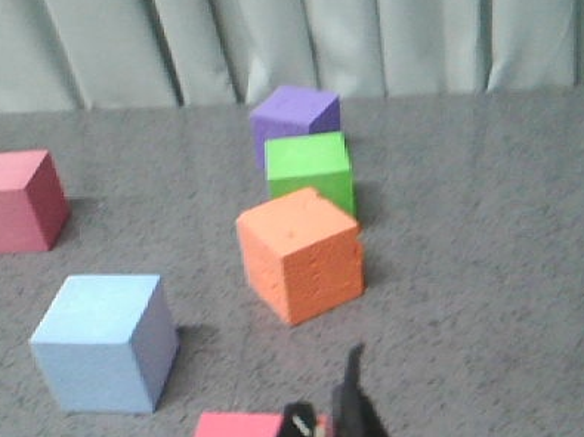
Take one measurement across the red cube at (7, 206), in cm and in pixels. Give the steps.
Actual size: about 8.1 cm
Opposite edges: (4, 152), (11, 251)
Apparent size = sqrt((11 - 4)^2 + (251 - 152)^2) = 99 px
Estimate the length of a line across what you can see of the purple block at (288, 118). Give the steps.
Actual size: about 7.9 cm
Opposite edges: (253, 136), (336, 95)
Apparent size = sqrt((336 - 253)^2 + (136 - 95)^2) = 93 px
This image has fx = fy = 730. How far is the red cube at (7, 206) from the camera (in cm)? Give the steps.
Distance from the camera = focal length * actual size / apparent size = 730 * 8.1 / 99 = 59.7 cm
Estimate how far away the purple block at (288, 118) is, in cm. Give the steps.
Distance from the camera = focal length * actual size / apparent size = 730 * 7.9 / 93 = 62.0 cm
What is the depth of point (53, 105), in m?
0.805
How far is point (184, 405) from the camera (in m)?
0.441
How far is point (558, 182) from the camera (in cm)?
60.1
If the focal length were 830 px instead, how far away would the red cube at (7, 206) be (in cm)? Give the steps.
Distance from the camera = focal length * actual size / apparent size = 830 * 8.1 / 99 = 67.9 cm
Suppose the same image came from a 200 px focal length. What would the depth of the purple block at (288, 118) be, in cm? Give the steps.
Distance from the camera = focal length * actual size / apparent size = 200 * 7.9 / 93 = 17.0 cm
